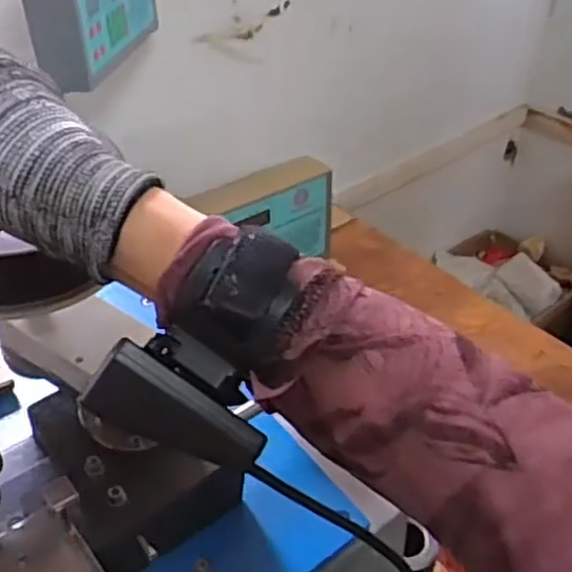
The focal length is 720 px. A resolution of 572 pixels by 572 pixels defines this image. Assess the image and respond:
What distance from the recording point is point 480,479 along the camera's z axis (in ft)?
0.788

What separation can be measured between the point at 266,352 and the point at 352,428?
0.135 feet

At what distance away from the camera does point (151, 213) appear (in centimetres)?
26.1

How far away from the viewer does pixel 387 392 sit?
0.826 ft

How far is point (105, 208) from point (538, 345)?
78.6cm

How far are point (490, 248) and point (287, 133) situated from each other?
0.827m

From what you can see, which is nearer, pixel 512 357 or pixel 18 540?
pixel 18 540

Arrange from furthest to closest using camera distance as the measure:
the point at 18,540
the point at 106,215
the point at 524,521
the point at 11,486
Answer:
the point at 11,486 > the point at 18,540 > the point at 106,215 > the point at 524,521

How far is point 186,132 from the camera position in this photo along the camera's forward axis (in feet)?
3.840

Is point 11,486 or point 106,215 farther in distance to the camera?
point 11,486

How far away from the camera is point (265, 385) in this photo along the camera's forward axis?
0.863 ft

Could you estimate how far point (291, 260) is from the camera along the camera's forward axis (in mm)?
262

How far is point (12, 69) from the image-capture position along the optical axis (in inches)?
11.29

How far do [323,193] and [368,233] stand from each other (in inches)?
7.04

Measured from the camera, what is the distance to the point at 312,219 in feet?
3.267

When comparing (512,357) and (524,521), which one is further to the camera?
(512,357)

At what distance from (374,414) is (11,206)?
0.502ft

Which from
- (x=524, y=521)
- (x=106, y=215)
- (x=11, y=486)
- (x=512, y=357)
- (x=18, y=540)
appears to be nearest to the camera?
(x=524, y=521)

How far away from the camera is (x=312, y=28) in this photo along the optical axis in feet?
3.826

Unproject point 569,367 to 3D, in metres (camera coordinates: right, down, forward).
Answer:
(0.357, 0.104, 0.895)

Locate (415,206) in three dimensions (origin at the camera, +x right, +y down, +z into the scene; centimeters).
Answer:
(34.0, -20.6, 188.8)

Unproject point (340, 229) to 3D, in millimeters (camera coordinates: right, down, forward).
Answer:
(87, -88, 1148)

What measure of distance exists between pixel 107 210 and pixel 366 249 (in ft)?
2.926
